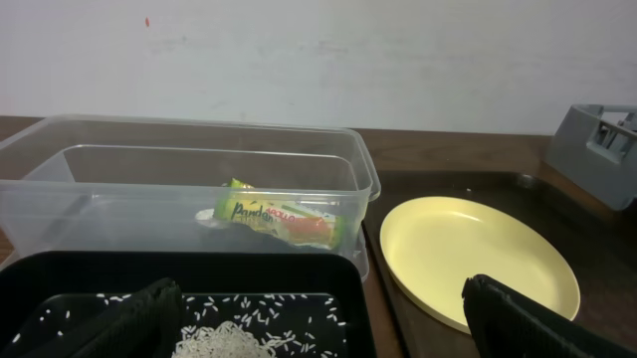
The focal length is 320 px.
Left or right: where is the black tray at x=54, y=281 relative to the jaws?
left
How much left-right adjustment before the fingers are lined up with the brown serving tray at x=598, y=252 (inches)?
It comes to 12.5 in right.
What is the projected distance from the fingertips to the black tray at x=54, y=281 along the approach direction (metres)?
Looks like 0.124 m.
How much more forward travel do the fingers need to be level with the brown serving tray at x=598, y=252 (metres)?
About 0.221 m, forward only.
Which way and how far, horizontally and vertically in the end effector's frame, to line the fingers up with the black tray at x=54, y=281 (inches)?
Move 8.4 in left and 4.5 in down.
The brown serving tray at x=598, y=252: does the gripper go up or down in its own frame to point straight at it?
Go down.
